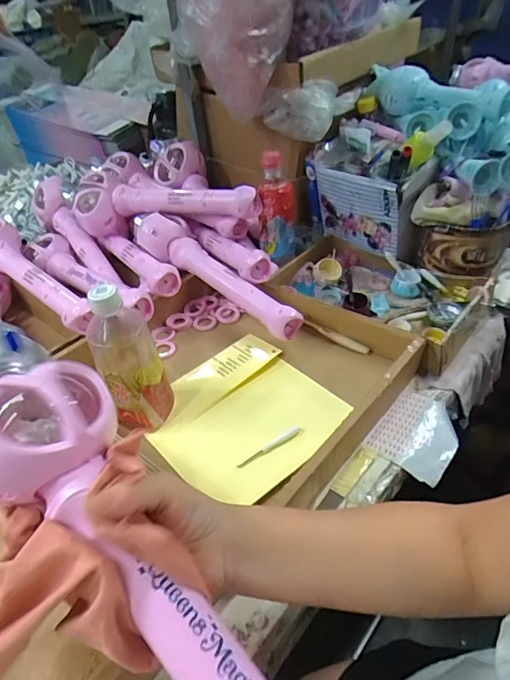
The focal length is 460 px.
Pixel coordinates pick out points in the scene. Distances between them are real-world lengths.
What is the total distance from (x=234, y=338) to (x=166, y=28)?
54.4cm

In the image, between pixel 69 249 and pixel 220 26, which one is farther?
pixel 69 249

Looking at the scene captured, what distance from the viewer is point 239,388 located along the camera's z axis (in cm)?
58.9

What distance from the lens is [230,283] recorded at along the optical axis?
67.6 centimetres

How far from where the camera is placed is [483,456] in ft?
3.063

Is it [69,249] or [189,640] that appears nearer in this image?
[189,640]

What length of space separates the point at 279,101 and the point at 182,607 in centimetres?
68.2

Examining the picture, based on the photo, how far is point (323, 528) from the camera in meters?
0.331

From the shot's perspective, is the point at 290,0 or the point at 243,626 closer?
the point at 243,626

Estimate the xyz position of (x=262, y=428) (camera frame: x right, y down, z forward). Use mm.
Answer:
(9, 106, 547)

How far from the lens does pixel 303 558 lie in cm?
31.2

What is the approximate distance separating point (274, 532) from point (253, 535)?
17 mm

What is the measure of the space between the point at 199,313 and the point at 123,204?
233mm

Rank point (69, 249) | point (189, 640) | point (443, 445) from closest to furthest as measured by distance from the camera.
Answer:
point (189, 640), point (443, 445), point (69, 249)

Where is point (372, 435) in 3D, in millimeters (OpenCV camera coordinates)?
(138, 112, 533)

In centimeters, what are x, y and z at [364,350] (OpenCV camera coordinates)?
(15.3, 1.5, 63.4)

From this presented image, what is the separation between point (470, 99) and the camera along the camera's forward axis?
686mm

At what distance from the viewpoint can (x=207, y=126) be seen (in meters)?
0.842

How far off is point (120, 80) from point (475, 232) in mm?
1590

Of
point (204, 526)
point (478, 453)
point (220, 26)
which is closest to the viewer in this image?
point (204, 526)

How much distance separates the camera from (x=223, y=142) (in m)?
0.835

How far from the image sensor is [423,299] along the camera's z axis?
0.710 meters

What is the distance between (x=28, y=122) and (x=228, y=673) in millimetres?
1368
